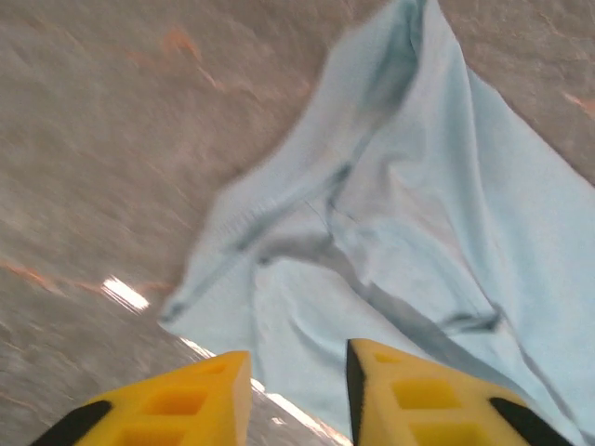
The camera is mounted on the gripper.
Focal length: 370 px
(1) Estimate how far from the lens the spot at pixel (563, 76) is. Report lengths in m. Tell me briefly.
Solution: Its depth is about 0.207 m.
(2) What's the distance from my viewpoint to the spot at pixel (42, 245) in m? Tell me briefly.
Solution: Depth: 0.197 m.
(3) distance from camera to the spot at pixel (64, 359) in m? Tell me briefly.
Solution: 0.205 m from the camera.
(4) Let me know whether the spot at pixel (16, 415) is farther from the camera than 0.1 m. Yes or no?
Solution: yes
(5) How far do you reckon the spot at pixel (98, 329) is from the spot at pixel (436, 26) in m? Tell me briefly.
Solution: Best guess: 0.252 m.
